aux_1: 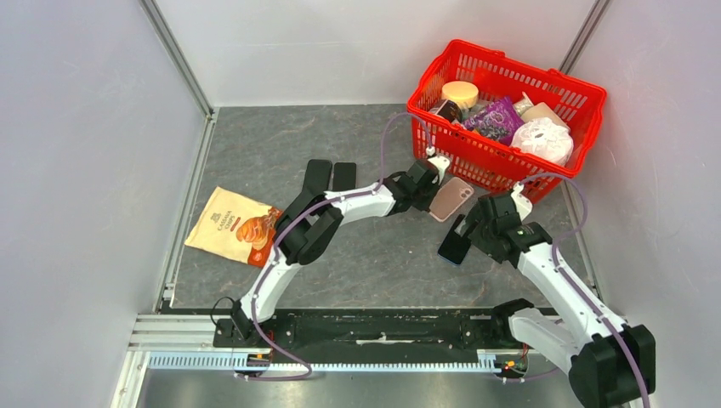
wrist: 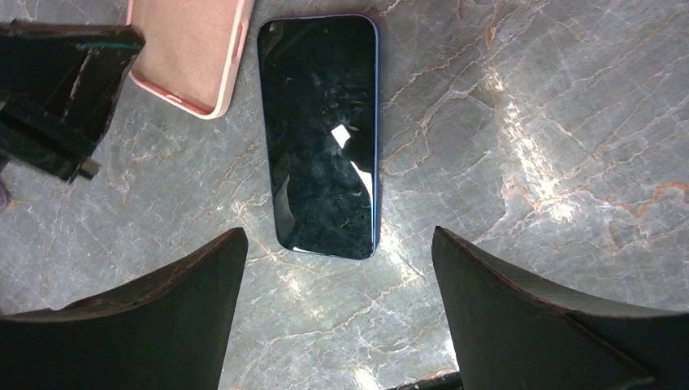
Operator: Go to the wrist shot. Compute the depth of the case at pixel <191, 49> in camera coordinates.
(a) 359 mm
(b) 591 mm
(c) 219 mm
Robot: (c) 219 mm
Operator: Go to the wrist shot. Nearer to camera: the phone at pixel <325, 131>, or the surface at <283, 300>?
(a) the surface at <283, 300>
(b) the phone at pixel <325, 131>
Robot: (b) the phone at pixel <325, 131>
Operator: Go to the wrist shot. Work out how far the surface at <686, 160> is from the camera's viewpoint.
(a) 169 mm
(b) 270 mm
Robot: (a) 169 mm
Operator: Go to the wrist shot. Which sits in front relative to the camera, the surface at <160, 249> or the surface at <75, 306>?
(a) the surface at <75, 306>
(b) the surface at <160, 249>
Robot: (a) the surface at <75, 306>
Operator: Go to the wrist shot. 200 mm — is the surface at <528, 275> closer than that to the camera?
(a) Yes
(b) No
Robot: (a) Yes
